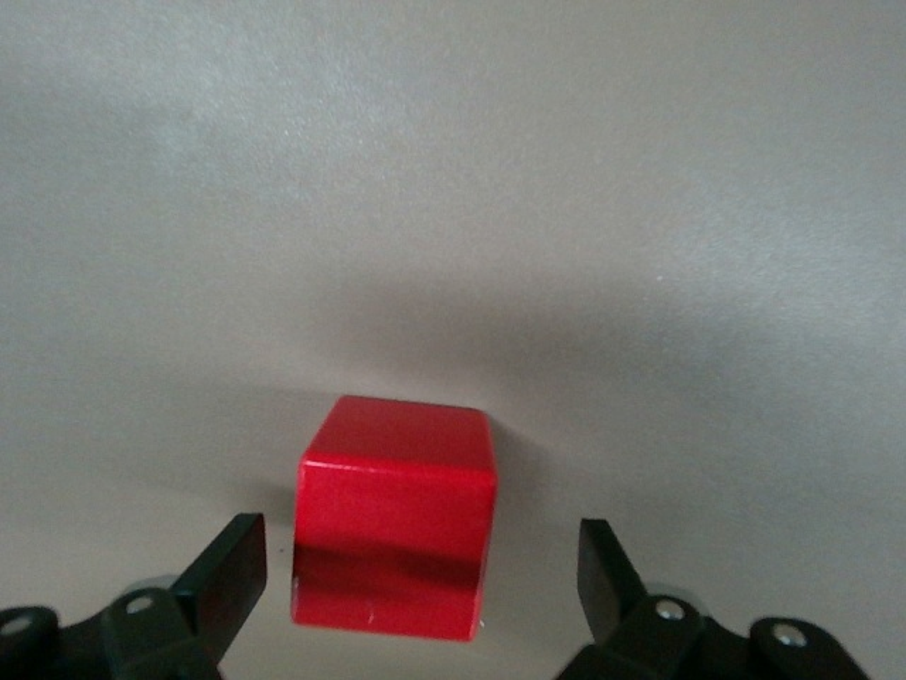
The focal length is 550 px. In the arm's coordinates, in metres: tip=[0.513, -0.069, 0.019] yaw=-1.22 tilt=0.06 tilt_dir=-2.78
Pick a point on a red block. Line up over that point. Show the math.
Red block: at (398, 517)
Where the gripper would land: (422, 553)
Error right in the picture ~ -0.003 m
Error up in the picture ~ 0.027 m
Picture right, in the arm's axes = (cos(yaw), sin(yaw)) = (cos(-1.22), sin(-1.22)) = (0.344, -0.939)
Picture up, in the arm's axes = (-sin(yaw), cos(yaw)) = (0.939, 0.344)
Move = error right * picture right + error up * picture up = -0.003 * (0.344, -0.939) + 0.027 * (0.939, 0.344) = (0.024, 0.012) m
Target = tip + move = (0.513, -0.069) + (0.024, 0.012) = (0.537, -0.057) m
Length of the move = sqrt(0.024**2 + 0.012**2) = 0.027 m
Lined up already (within 0.02 m)? 0.027 >= 0.02, so no
